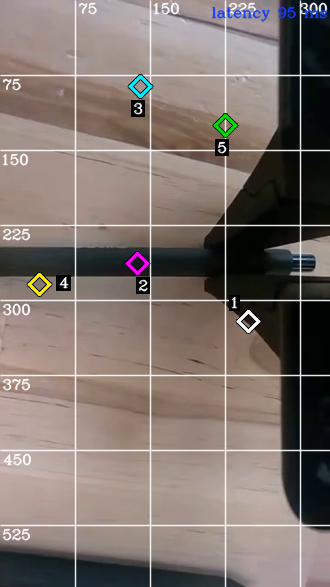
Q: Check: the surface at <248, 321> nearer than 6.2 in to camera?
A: yes
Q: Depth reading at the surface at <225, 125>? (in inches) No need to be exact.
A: 4 in
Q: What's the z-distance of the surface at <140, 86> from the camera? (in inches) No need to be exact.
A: 3 in
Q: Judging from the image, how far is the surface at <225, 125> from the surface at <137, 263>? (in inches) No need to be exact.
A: 2 in
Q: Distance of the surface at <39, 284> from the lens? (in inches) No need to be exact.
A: 3 in
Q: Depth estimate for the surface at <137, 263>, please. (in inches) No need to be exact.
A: 4 in
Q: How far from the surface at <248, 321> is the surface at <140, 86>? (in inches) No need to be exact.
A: 3 in
